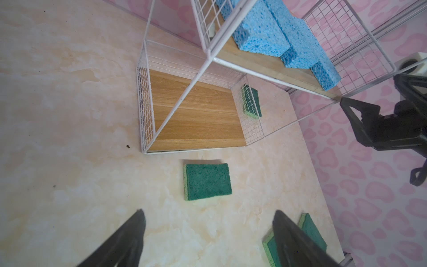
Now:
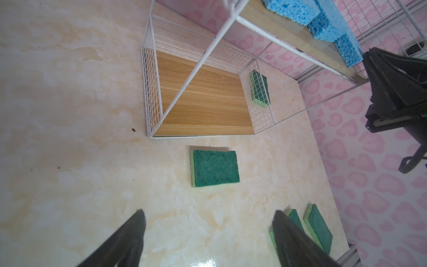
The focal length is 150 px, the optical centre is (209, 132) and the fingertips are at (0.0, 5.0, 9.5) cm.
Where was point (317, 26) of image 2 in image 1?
[287, 57]
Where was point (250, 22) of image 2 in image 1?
[226, 61]
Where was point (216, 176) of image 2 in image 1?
[208, 188]
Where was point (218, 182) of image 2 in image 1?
[210, 195]
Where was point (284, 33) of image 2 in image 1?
[257, 66]
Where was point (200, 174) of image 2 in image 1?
[193, 188]
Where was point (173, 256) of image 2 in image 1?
out of view
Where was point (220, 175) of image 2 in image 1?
[212, 188]
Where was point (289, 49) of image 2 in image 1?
[264, 78]
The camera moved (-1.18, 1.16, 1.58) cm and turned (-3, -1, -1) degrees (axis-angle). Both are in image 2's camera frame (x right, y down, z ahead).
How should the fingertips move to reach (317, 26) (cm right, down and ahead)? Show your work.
Same point in image 1: (287, 57)
Lens distortion: small
Corrected for the turn = (287, 57) rotated by (3, 1, 1) degrees = (294, 48)
Shift in x = 294 - 317 = -23 px
Pixels from centre = 294 - 209 = 85 px
Depth = (focal length · move right - pixels from centre · move ahead) / shift = (150 · (-1.18) - 85 · 1.58) / (-23) = (-177 - 134.3) / (-23) = -311.3 / (-23) = 13.5 cm
Right of the camera ≈ 9.8 cm
Down from the camera ≈ -9.0 cm
From the fingertips = (right, down, depth) - fingertips = (9.8, -9.0, 13.5) - (0.0, 5.0, 9.5) = (9.8, -14.0, 4.0) cm
Between the fingers? no
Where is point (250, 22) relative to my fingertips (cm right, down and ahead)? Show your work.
Same point in image 1: (226, 61)
Lens distortion: small
Corrected for the turn = (226, 61) rotated by (3, 1, 1) degrees = (230, 51)
Shift in y = 51 - 22 = 29 px
Pixels from centre = 51 - 132 = -81 px
Depth = (focal length · move down - pixels from centre · move ahead) / shift = (150 · 1.16 - (-81) · 1.58) / 29 = (174 - (-127.98)) / 29 = 301.98 / 29 = 10.4 cm
Right of the camera ≈ 2.9 cm
Down from the camera ≈ -7.2 cm
From the fingertips = (right, down, depth) - fingertips = (2.9, -7.2, 10.4) - (0.0, 5.0, 9.5) = (2.9, -12.2, 0.9) cm
Between the fingers? no
